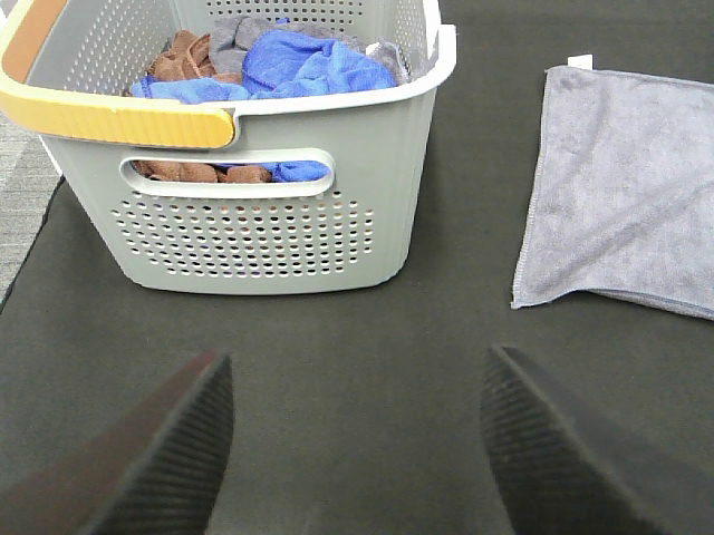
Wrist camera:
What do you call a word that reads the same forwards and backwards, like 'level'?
It is called a palindrome.

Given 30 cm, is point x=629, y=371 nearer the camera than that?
no

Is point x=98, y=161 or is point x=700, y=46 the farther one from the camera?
point x=700, y=46

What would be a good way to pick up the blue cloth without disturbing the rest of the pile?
Pinch a raised fold from above and lift it slowly straight up so it doesn't drag the other cloths along.

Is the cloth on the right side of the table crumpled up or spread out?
It is spread out mostly flat on the dark surface.

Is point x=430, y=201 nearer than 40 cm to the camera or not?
no

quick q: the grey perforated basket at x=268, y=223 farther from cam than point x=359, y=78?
no

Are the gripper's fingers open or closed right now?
The gripper is open, with a wide gap between its two blurry fingers.

